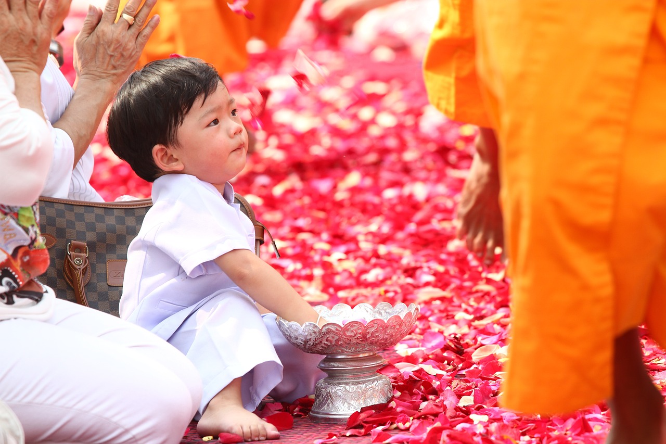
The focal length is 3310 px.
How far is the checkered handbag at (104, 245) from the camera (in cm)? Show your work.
Edge pixels: (42, 238), (270, 235)
Real size ~ 33.5 cm
Apparent size = sqrt((270 - 42)**2 + (238 - 235)**2) = 228 px
Depth = focal length * real size / apparent size = 3310 * 33.5 / 228 = 486.3 cm
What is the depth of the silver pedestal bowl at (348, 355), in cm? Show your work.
Edge pixels: (276, 317), (417, 316)
Real size ~ 19.9 cm
Apparent size = sqrt((417 - 276)**2 + (317 - 316)**2) = 141 px
Depth = focal length * real size / apparent size = 3310 * 19.9 / 141 = 467.2 cm
